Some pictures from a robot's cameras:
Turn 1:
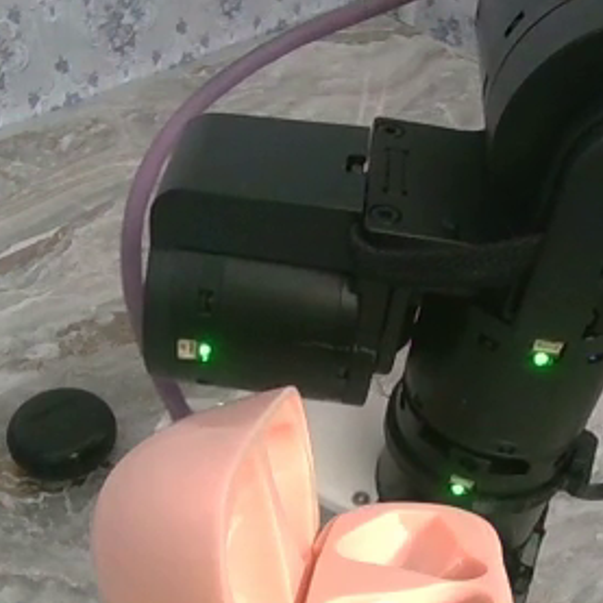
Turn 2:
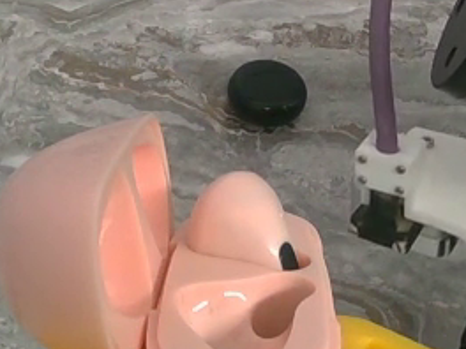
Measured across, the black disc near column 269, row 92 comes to 0.048 m.
